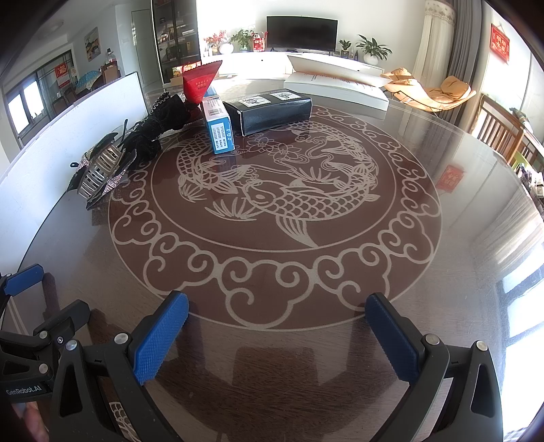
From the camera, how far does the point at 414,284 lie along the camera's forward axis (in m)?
0.119

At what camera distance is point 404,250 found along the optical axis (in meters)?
0.135

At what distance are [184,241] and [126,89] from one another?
33.4 cm

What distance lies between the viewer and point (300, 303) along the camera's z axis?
11.5 centimetres

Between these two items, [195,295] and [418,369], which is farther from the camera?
[195,295]

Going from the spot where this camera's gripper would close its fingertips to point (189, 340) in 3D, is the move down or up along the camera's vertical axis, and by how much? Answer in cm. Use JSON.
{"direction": "down", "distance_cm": 2.4}

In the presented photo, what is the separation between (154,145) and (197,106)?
0.069 metres

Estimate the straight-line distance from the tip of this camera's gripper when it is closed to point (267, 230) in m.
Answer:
0.042

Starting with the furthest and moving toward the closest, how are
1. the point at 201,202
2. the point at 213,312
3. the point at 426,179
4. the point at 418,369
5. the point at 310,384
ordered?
the point at 426,179, the point at 201,202, the point at 213,312, the point at 310,384, the point at 418,369

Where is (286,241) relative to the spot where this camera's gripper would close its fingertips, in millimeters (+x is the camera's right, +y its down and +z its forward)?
(6, -31, 11)

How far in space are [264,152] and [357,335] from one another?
0.184 metres

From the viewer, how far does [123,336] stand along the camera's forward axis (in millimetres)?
62

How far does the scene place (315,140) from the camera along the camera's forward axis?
0.720 feet

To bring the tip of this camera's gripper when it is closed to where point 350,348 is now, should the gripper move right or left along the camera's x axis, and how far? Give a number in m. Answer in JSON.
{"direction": "right", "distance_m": 0.040}

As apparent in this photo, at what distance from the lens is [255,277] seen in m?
0.125

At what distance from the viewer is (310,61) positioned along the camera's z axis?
1.013 feet

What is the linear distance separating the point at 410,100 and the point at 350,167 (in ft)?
6.338

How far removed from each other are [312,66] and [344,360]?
1.592 ft

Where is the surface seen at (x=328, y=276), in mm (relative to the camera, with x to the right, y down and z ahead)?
(33, 27, 125)

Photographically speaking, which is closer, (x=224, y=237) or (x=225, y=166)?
(x=224, y=237)

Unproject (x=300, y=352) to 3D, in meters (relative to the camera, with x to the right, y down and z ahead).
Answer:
(0.013, 0.064, 0.099)

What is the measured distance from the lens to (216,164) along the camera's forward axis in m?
0.192

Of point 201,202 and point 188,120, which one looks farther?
point 188,120

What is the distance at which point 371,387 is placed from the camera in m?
0.083

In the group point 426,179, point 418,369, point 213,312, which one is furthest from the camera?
point 426,179

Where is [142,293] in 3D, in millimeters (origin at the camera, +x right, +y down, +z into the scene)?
(-88, 40, 115)

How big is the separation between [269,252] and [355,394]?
0.338 feet
